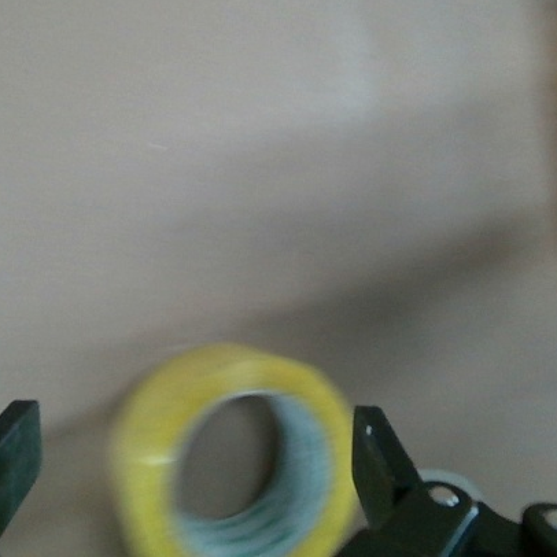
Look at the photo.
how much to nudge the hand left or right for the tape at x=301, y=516 right: 46 millimeters
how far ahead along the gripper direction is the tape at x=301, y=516 94 millimeters
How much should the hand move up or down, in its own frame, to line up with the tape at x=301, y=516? down: 88 millimeters
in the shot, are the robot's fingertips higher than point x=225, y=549 yes
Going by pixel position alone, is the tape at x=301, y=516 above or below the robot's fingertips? below
